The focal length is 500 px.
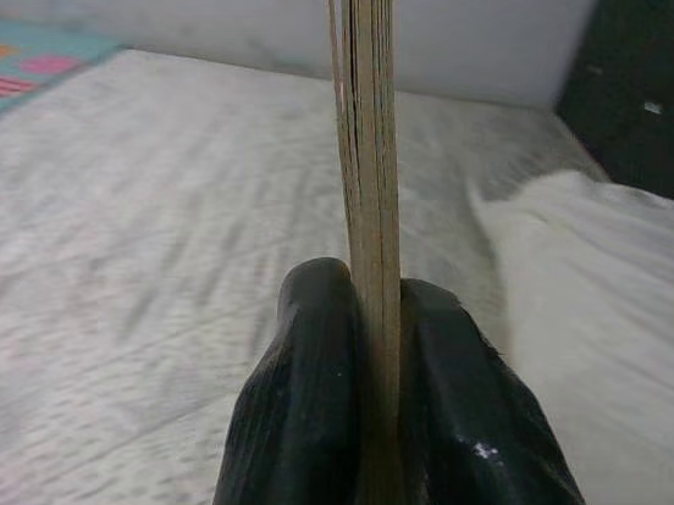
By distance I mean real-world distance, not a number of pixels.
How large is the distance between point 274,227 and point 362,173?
69.3 centimetres

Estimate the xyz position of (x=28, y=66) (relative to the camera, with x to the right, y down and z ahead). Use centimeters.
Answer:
(-72.5, -43.8, 116.7)

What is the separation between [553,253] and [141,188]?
62.4 centimetres

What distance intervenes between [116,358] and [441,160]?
2.462ft

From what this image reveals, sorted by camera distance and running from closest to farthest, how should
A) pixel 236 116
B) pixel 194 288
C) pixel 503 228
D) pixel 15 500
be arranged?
1. pixel 15 500
2. pixel 194 288
3. pixel 503 228
4. pixel 236 116

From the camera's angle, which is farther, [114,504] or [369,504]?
[114,504]

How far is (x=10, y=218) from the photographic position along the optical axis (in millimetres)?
704

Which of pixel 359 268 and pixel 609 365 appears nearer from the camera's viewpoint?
pixel 359 268

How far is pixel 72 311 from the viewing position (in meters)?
0.576

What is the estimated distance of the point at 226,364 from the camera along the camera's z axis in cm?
54.4

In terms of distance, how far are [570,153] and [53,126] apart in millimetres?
1111

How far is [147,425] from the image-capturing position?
18.64 inches

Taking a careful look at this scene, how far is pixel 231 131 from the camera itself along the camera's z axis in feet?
3.373

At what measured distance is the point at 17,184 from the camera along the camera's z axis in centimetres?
77.5

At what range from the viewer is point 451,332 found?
0.072m

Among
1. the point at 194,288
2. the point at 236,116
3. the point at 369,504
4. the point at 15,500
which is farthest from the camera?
the point at 236,116

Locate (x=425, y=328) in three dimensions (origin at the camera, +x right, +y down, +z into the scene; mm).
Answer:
(13, 11, 73)

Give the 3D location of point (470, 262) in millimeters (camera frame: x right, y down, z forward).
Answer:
(205, 16, 767)

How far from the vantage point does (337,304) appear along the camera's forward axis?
0.077 meters

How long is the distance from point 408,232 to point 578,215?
0.862 feet

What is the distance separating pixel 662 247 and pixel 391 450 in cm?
59.5

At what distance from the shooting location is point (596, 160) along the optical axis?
1124 millimetres

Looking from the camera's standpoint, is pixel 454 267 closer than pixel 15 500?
No
